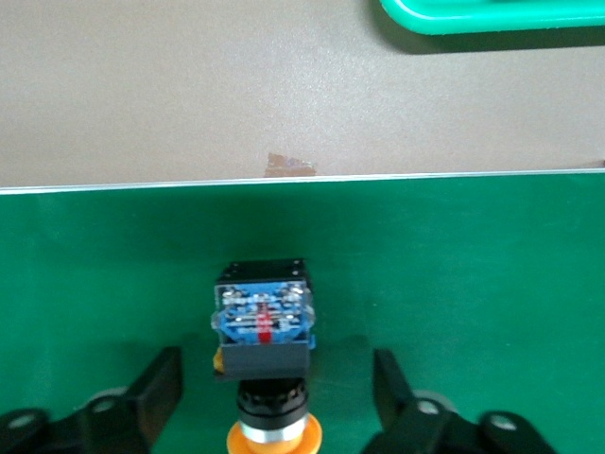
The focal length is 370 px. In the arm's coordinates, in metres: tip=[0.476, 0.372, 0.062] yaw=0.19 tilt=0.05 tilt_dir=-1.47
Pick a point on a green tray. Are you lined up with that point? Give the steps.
Green tray: pixel (423, 16)
Spot straight below the gripper: (280, 361)
Error right in the picture ≈ 0.070 m
Error up in the picture ≈ 0.158 m
Picture right, in the arm's axes = (cos(yaw), sin(yaw)) = (cos(0.19), sin(0.19)) = (0.982, 0.189)
Picture up, in the arm's axes = (-sin(yaw), cos(yaw)) = (-0.189, 0.982)
Move = error right · picture right + error up · picture up = 0.070 · (0.982, 0.189) + 0.158 · (-0.189, 0.982) = (0.039, 0.168) m
New position = tip + move = (0.476, 0.372) + (0.039, 0.168) = (0.515, 0.540) m
Length of the move = √(0.039² + 0.168²) = 0.172 m
Lined up (within 0.02 m)? 0.172 ≥ 0.02, so no
